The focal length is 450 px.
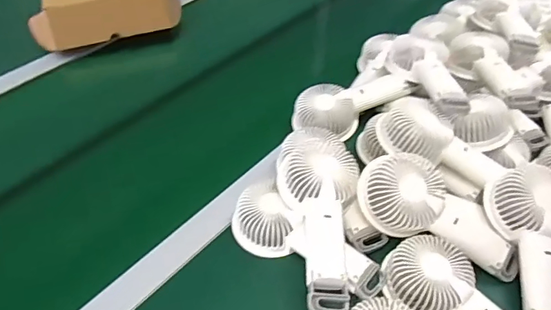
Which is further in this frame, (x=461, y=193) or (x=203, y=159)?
(x=203, y=159)

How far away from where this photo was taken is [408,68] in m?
0.642

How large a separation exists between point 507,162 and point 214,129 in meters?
0.747

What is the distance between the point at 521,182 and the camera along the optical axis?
47.2 centimetres

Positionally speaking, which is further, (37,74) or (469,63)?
(37,74)

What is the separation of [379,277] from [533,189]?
7.27 inches

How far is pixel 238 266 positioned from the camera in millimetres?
492

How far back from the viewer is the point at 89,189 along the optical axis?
0.909m

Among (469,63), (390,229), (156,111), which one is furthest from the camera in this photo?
(156,111)

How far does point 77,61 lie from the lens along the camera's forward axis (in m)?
0.792

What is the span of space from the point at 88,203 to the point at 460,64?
2.420ft

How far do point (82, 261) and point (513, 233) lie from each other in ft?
2.550

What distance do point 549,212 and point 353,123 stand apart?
26.1 centimetres

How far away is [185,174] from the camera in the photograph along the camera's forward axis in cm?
110.3

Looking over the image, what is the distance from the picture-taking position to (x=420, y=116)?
20.81 inches

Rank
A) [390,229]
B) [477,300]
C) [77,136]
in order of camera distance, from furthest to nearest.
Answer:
1. [77,136]
2. [390,229]
3. [477,300]

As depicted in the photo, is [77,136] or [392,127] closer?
[392,127]

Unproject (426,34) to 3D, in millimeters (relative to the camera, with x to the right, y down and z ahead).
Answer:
(237, -190, 706)

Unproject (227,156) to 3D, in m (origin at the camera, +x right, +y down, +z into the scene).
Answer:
(-0.126, 0.005, 1.176)

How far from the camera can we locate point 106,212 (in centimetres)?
94.4

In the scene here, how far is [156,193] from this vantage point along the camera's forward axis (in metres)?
1.046

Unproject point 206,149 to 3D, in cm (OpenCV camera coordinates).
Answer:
(-17.6, -1.5, 113.8)

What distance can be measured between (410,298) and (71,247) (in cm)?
69.1
